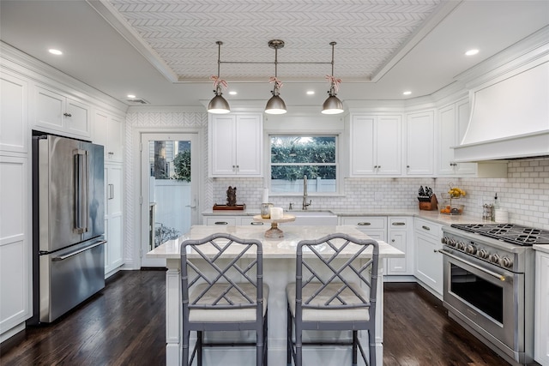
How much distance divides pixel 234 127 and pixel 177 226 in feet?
6.07

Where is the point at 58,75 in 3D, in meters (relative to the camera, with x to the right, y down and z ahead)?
(-2.31, -1.16, 3.26)

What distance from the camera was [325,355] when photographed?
2.22m

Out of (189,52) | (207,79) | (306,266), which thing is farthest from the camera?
(207,79)

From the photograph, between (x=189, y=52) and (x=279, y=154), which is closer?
(x=189, y=52)

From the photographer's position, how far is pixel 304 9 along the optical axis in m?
2.19

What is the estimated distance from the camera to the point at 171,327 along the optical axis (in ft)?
7.08

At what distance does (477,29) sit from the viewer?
235 cm

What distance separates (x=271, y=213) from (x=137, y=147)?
3424mm

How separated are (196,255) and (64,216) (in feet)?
6.74

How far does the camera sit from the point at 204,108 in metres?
4.80

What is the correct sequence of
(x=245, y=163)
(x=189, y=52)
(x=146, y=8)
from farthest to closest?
(x=245, y=163)
(x=189, y=52)
(x=146, y=8)

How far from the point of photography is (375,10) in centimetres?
222

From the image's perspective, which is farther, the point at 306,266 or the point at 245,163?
the point at 245,163

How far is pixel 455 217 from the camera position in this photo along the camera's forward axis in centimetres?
372

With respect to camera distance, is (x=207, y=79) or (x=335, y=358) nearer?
(x=335, y=358)

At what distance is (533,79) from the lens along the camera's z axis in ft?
8.13

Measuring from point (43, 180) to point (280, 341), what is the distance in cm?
265

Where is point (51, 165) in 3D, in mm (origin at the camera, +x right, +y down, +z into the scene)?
(-2168, -167, 2965)

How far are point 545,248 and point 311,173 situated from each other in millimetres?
3251

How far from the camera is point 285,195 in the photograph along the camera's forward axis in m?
4.93

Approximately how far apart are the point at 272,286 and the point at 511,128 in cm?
244

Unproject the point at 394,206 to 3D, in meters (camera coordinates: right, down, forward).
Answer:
(1.88, 0.36, 4.79)
